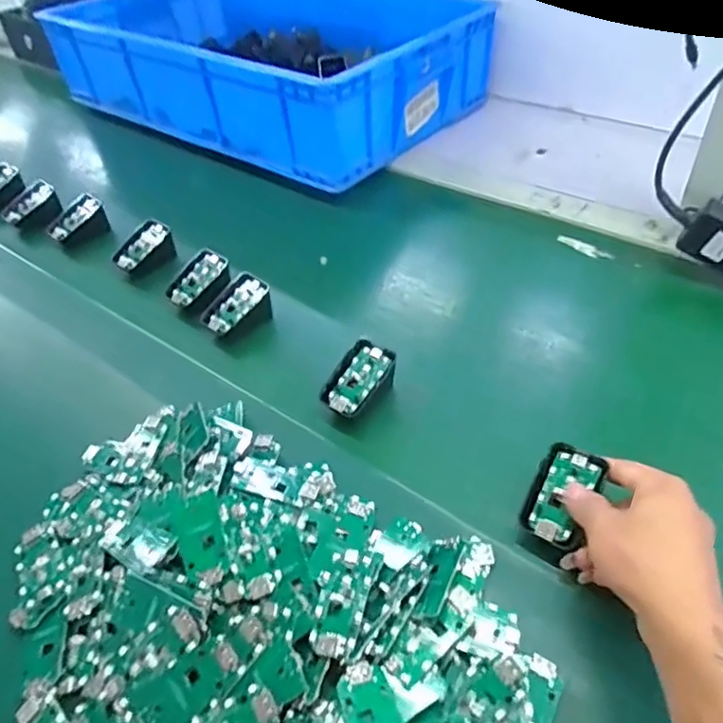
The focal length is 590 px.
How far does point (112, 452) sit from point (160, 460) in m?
0.04

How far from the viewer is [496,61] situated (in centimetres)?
91.1

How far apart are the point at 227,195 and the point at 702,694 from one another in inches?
40.55

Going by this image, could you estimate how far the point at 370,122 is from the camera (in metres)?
0.73

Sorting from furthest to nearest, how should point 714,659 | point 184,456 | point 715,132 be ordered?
1. point 715,132
2. point 184,456
3. point 714,659

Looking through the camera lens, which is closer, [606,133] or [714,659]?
[714,659]

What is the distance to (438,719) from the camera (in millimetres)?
336

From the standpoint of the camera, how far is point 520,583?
391mm

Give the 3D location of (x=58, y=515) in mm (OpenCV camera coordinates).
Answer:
(-231, 118, 456)

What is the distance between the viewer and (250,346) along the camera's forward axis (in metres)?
0.59

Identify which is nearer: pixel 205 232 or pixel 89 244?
pixel 89 244

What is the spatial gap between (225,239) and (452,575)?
0.82 m

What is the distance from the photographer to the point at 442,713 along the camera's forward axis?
0.34 metres

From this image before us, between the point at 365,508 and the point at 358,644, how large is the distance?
0.10 m

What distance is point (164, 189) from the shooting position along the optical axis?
3.705 feet

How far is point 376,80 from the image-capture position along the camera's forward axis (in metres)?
0.71

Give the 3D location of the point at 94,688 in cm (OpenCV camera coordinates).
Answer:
(-16.5, 20.2, 37.2)

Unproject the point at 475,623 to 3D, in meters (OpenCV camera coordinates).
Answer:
(0.069, 0.160, 0.361)

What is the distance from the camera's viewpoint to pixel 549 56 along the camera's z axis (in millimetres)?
882

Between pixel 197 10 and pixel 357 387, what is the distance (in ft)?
3.37

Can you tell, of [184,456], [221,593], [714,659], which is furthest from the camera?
[184,456]

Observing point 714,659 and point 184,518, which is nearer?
point 714,659

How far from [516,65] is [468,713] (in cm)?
89.5
